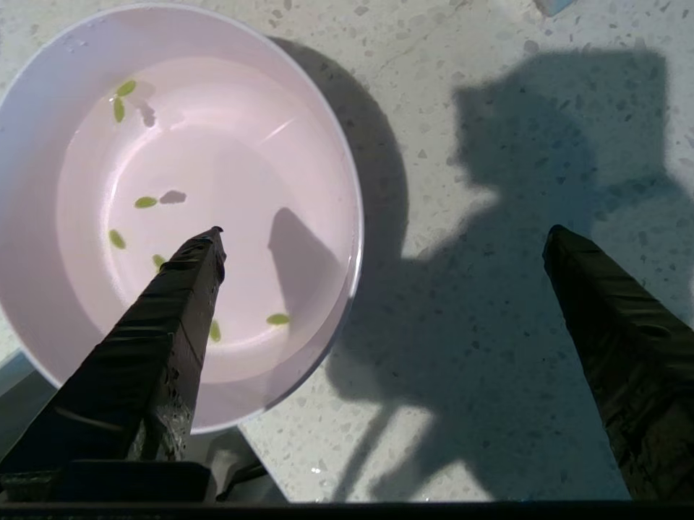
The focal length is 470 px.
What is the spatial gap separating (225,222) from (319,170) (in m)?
0.037

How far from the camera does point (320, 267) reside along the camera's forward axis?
0.150m

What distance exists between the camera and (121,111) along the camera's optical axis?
152 mm

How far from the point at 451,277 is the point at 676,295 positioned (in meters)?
0.062

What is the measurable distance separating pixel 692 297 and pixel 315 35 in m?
0.132

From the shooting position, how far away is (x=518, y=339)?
0.138 m

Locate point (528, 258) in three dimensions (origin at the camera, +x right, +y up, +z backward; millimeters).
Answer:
(53, 0, -136)

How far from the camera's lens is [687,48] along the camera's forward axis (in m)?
0.120

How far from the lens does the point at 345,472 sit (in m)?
0.156

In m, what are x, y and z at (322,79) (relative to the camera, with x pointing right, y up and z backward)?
(-0.008, 0.055, -0.142)

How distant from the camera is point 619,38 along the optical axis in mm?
123

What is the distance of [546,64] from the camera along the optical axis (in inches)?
5.03

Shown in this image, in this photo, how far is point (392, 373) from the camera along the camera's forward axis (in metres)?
0.149

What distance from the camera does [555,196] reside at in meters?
0.132

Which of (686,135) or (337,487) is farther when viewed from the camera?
(337,487)

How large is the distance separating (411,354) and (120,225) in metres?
0.110

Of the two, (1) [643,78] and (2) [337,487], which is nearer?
(1) [643,78]

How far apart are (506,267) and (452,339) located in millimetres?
27

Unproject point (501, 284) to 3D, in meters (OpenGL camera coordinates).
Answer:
(0.046, -0.007, -0.138)

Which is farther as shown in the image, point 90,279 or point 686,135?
point 90,279
